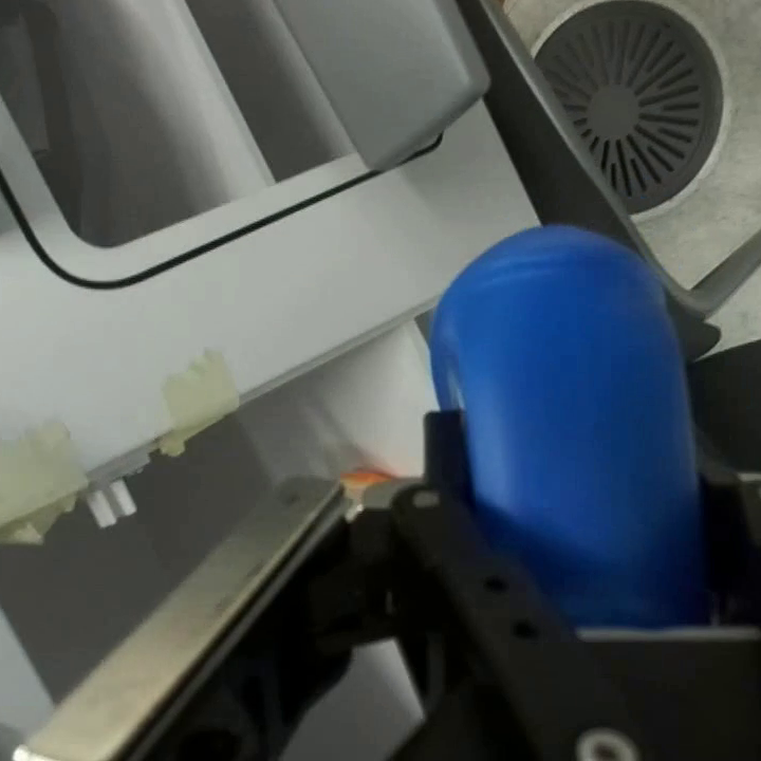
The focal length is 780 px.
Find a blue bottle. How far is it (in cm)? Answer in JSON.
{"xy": [577, 418], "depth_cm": 13.3}
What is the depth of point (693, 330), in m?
0.444
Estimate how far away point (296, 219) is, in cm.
27.2
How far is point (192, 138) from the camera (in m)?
0.282
